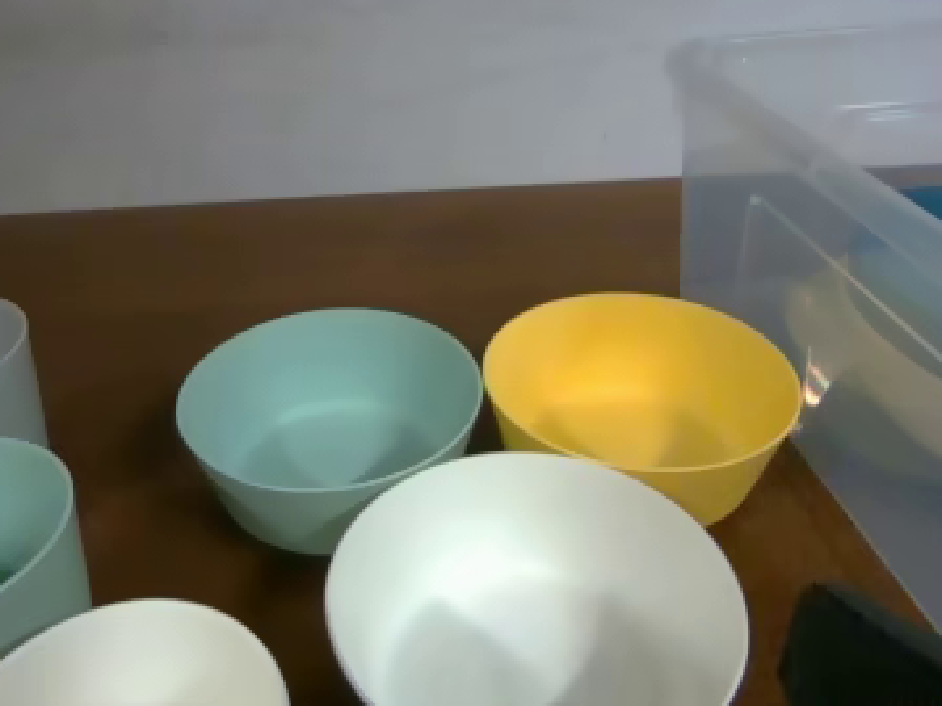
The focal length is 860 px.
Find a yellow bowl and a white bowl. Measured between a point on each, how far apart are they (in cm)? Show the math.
Yellow bowl: pixel (638, 384), depth ~ 39.0 cm
White bowl: pixel (539, 612), depth ~ 28.2 cm
Offset across the image ~ 9.4 cm
Depth offset = 39.0 - 28.2 = 10.8 cm
Distance = sqrt(offset across the image**2 + depth offset**2) = sqrt(9.4**2 + 10.8**2) = 14.3 cm
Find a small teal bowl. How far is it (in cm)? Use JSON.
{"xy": [329, 402], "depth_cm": 39.3}
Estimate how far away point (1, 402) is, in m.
0.301
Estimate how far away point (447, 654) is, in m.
0.272
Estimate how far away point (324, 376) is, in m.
0.391
